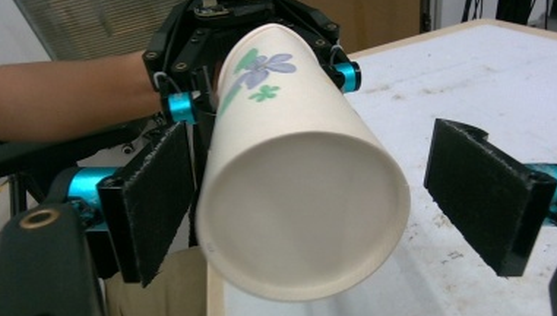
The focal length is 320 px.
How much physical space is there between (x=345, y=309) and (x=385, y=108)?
0.266 m

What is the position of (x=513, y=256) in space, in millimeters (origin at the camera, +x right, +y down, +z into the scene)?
(50, 21, 66)

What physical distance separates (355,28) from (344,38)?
83 mm

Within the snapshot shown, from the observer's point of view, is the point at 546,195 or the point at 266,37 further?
the point at 266,37

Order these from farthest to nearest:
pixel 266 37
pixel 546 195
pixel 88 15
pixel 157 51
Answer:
pixel 88 15, pixel 157 51, pixel 266 37, pixel 546 195

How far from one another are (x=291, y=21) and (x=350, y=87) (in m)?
0.062

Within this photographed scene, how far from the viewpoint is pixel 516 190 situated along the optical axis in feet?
0.207

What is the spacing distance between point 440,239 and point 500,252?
0.177m

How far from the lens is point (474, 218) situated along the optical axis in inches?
2.95

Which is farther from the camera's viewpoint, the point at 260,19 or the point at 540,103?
the point at 540,103

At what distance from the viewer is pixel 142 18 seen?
1.572 m

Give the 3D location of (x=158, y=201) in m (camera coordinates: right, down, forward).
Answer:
(-0.029, 0.010, 0.077)

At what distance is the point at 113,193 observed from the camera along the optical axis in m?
0.064

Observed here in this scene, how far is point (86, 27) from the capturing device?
5.091 ft

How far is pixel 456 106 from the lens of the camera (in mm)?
365

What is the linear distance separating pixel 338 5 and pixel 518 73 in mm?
1493

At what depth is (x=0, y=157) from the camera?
40.0 cm

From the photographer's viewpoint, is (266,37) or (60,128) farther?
(60,128)

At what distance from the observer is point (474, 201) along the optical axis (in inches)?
2.94

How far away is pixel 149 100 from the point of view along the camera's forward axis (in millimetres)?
356

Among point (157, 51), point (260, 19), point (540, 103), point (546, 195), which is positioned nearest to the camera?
point (546, 195)

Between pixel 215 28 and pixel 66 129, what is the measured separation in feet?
0.889

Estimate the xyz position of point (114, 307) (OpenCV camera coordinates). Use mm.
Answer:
(-176, 162, 345)
